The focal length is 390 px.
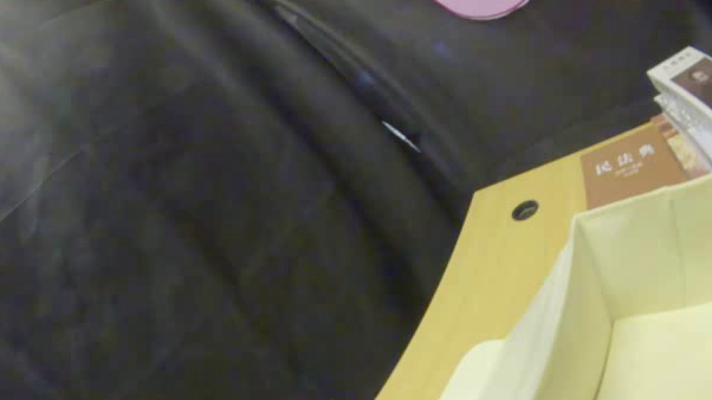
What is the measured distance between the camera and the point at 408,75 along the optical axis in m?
0.984

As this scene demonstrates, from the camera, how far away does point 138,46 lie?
0.677m

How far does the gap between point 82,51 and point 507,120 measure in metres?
0.983

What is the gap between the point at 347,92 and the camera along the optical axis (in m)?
0.973

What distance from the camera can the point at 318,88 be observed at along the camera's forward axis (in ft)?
3.066

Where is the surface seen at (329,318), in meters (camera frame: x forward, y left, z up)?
(0.753, 0.046, -0.273)

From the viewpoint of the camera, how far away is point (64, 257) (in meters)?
0.460

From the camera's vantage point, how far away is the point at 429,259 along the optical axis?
0.960 m

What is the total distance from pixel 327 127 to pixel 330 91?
0.375 feet

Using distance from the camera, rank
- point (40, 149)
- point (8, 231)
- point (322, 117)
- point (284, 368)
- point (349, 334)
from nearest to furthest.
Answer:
point (8, 231), point (40, 149), point (284, 368), point (349, 334), point (322, 117)

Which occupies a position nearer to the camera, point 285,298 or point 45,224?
point 45,224

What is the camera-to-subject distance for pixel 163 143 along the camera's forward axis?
0.642 m

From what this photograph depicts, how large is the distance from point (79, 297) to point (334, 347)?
0.502 metres

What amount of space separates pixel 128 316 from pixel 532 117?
40.02 inches

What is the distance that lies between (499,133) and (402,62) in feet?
1.044

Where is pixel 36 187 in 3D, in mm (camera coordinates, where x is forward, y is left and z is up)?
(460, 490, 46)

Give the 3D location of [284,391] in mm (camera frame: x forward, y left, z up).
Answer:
(632, 115, -405)

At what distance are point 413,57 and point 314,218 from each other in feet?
1.818

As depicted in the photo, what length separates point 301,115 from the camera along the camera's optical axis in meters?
0.905

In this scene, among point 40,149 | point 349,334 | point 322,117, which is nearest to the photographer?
point 40,149

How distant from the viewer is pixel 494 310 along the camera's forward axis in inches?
21.78

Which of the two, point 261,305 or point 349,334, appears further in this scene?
point 349,334
